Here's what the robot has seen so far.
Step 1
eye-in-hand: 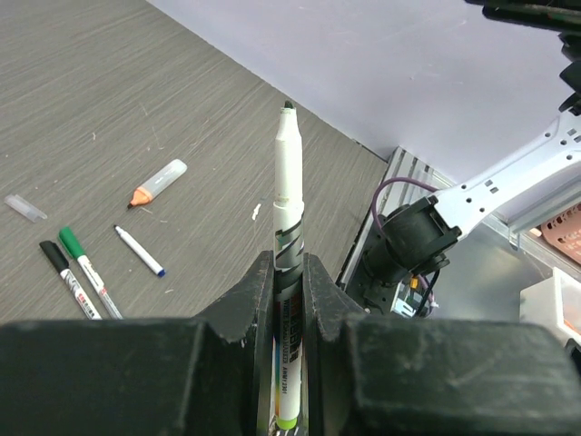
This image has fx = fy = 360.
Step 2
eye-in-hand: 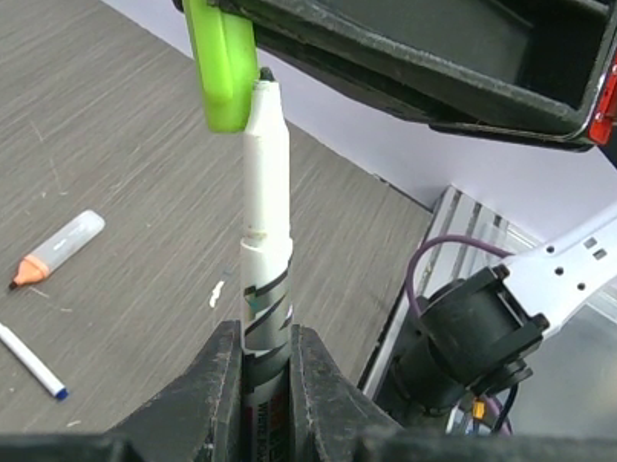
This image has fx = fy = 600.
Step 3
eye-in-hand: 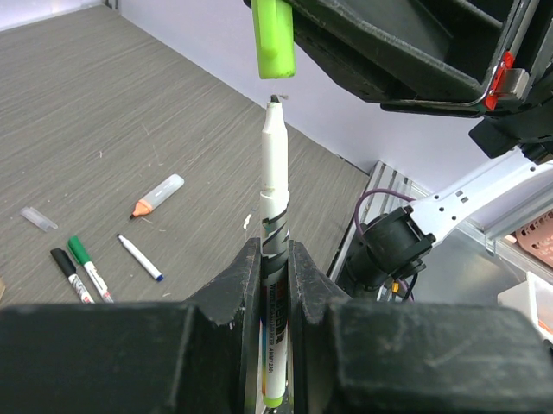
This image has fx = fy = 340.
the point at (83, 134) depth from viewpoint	52.6 cm.
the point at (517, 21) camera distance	11.5 cm.
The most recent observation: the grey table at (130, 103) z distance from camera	60.0 cm.
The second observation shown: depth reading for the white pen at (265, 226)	10.9 cm.
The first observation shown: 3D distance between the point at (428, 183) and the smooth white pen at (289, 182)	67.7 cm.
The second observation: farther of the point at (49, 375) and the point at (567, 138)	The point at (49, 375).
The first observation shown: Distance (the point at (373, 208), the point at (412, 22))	31.2 cm.
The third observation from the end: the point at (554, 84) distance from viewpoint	56.5 cm.
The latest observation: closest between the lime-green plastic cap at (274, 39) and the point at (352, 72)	The lime-green plastic cap at (274, 39).
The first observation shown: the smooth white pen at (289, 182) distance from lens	10.8 cm.
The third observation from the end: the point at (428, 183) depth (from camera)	72.2 cm.
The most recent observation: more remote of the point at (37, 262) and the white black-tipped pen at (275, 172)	The point at (37, 262).
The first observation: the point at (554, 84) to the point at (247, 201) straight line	52.4 cm.
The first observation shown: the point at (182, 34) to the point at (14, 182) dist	43.0 cm.
